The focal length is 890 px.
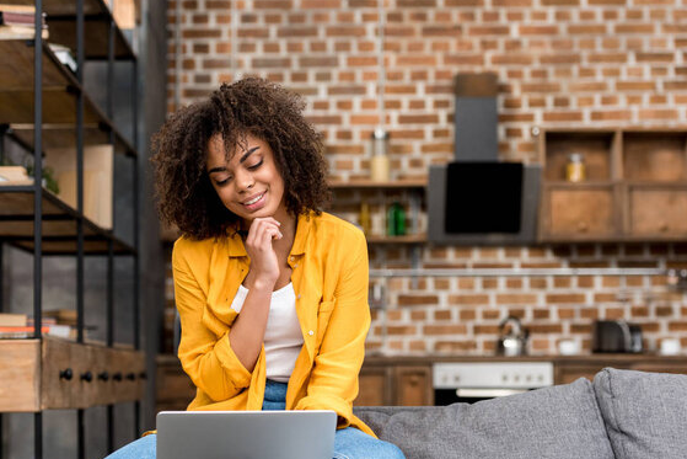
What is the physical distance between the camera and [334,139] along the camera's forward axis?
17.6ft

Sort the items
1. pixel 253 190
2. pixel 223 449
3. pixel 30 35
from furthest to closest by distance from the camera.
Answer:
pixel 30 35, pixel 253 190, pixel 223 449

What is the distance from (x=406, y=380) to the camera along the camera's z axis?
15.4ft

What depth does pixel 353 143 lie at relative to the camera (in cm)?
536

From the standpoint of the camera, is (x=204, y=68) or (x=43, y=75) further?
(x=204, y=68)

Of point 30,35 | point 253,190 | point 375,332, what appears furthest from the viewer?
point 375,332

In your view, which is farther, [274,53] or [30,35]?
[274,53]

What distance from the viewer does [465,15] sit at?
541 cm

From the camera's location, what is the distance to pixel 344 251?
202 cm

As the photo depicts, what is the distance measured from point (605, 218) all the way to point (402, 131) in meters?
1.29

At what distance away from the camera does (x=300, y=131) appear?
2.03 m

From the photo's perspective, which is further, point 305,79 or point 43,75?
point 305,79

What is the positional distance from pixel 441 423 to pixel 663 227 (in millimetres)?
3403

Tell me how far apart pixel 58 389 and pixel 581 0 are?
3966mm

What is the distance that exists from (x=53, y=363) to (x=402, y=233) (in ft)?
8.80

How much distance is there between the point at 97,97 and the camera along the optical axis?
4549 mm

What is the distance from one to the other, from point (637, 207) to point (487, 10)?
1.49 metres

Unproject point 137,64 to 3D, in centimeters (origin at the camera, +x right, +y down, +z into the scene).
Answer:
(-107, -85, 461)

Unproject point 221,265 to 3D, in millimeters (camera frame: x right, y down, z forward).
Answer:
(-273, 80, 1996)

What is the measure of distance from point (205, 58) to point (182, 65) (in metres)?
0.15

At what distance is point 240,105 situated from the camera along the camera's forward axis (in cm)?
196

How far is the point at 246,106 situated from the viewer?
6.44 ft

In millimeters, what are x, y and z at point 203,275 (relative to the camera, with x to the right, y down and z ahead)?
(-314, 102, 1994)
